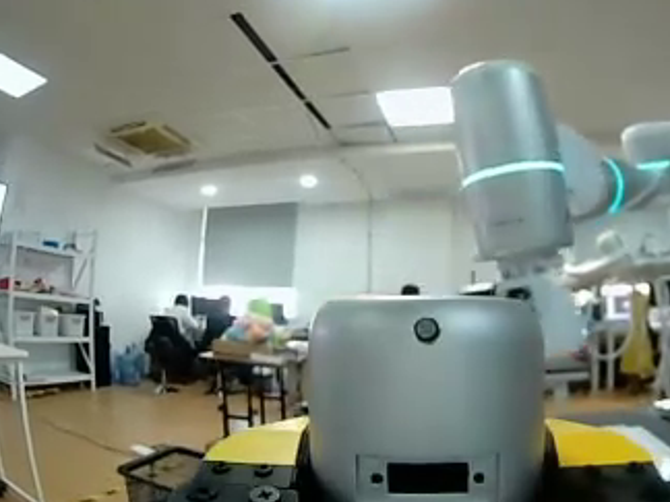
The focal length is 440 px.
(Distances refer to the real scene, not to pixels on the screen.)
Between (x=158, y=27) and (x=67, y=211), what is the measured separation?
302.8 centimetres

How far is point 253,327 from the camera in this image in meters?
2.35

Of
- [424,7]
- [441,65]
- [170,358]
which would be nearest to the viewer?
[424,7]

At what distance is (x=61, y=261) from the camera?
14.525 ft

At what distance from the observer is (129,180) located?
16.533ft

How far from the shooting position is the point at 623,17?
1.90m

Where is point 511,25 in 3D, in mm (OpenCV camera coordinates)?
(1008, -1378, 2238)

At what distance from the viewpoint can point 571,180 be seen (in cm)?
41.5

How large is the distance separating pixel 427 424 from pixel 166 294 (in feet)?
20.03

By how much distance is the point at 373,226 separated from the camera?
203.62 inches

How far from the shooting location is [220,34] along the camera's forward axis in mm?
2487

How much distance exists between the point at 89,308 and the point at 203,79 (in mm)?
2940

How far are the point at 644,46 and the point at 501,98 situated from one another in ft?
9.22

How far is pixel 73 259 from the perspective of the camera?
456.1cm

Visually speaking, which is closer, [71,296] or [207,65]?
[207,65]

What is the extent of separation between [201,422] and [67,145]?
321.1 centimetres

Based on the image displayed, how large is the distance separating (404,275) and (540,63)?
2943 mm

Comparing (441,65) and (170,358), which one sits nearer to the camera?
(441,65)

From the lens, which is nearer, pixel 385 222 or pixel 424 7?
pixel 424 7

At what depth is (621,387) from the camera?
11.762 feet

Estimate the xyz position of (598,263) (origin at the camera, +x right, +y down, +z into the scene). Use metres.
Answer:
(1.000, 0.055, 1.461)

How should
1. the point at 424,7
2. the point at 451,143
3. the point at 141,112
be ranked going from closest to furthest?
the point at 424,7 → the point at 141,112 → the point at 451,143

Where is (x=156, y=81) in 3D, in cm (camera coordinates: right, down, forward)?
(-144.5, -125.9, 302.3)
